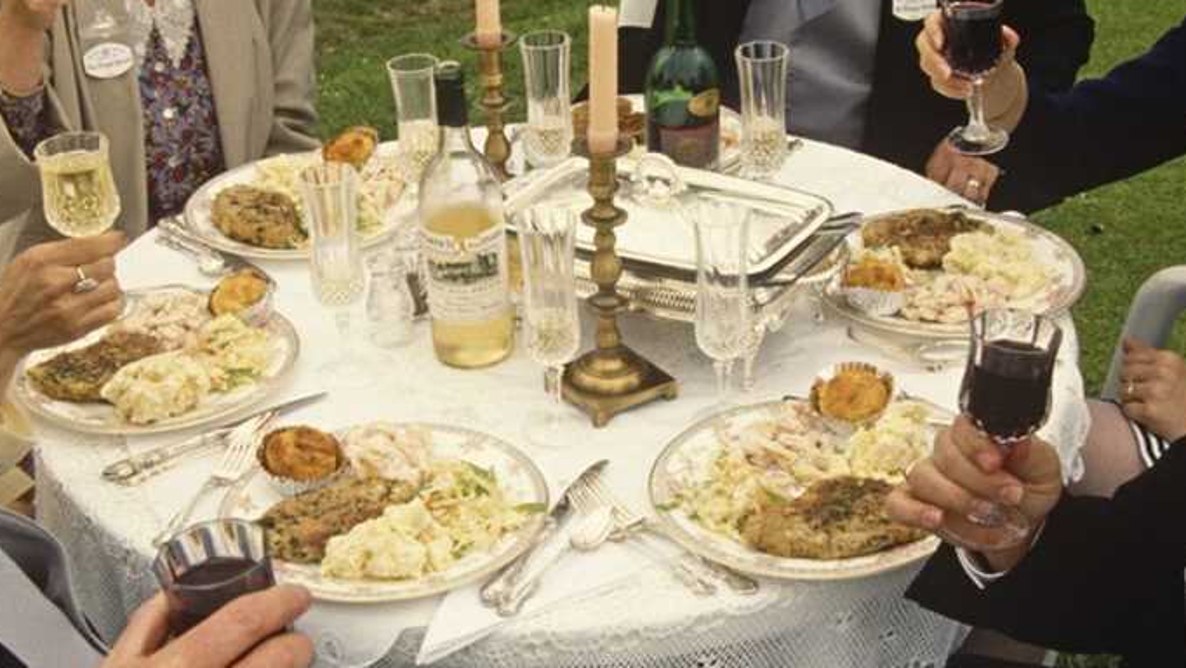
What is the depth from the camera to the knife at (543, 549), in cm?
253.1
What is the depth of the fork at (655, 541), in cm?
262.5
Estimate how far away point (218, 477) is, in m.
2.838
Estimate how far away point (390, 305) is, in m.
3.301
